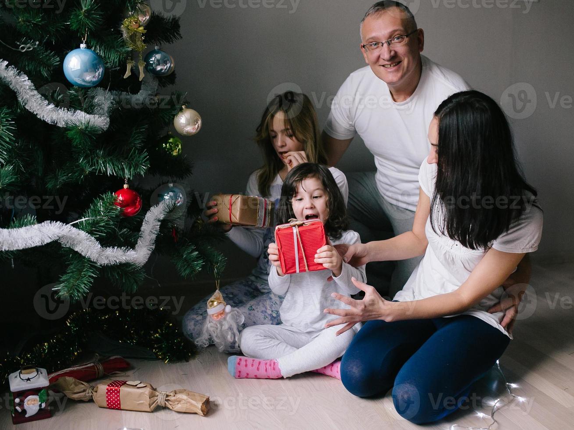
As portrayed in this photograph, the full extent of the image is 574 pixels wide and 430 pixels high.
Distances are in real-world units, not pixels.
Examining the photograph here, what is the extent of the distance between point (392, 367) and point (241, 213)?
2.24 ft

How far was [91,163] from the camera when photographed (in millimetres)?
1569

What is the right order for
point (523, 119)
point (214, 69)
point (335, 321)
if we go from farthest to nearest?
point (523, 119) → point (214, 69) → point (335, 321)

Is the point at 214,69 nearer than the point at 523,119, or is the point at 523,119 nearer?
the point at 214,69

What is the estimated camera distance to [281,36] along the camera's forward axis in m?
2.39

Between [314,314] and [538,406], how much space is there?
71 cm

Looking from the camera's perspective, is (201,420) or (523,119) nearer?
(201,420)

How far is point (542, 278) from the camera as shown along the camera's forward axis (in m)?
2.63

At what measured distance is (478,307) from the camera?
167 centimetres

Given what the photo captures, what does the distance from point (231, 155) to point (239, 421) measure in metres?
1.23

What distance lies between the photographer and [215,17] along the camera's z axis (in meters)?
2.28

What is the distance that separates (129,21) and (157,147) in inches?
15.3

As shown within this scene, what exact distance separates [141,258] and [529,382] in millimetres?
1249

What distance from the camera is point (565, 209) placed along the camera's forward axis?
2934 millimetres

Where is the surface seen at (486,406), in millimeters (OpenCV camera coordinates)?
(571, 549, 1608)

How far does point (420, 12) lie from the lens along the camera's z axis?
2574mm

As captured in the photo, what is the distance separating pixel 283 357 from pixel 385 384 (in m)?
0.33

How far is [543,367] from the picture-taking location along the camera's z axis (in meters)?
1.83

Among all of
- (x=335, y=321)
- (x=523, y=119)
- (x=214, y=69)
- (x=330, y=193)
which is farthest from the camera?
(x=523, y=119)

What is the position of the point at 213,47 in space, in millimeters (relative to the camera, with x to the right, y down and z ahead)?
(-304, -691, 2306)

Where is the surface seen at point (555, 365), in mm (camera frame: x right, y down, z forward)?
(883, 495, 1849)

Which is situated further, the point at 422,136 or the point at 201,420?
the point at 422,136

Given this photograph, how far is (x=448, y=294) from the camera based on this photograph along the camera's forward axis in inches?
61.8
